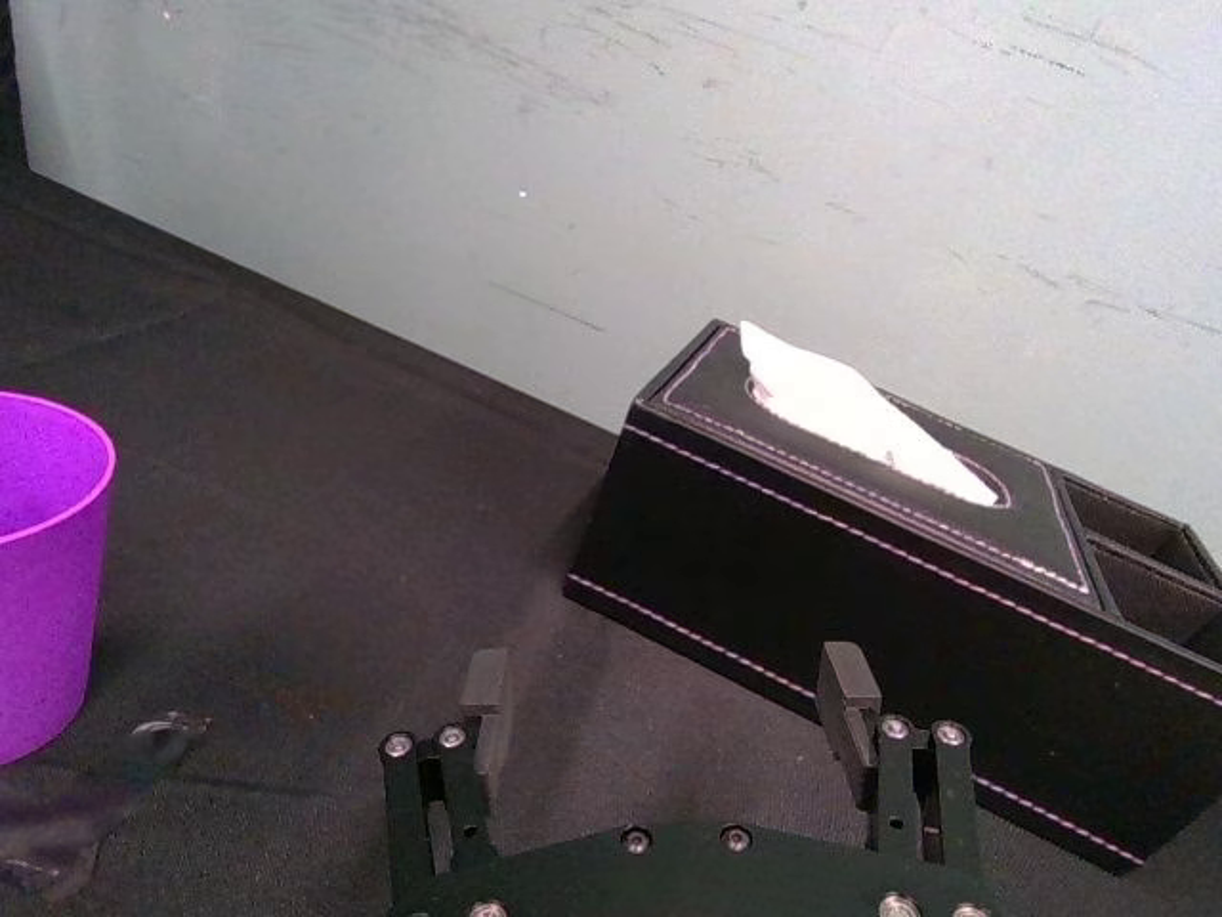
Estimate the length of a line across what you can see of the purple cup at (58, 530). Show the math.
Actual size ≈ 9.0 cm
Edge pixels: (58, 404), (58, 736)
Size in pixels = 736 − 404 = 332 px
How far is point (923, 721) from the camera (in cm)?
28.0
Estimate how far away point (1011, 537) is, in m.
0.268
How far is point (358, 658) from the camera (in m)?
0.257
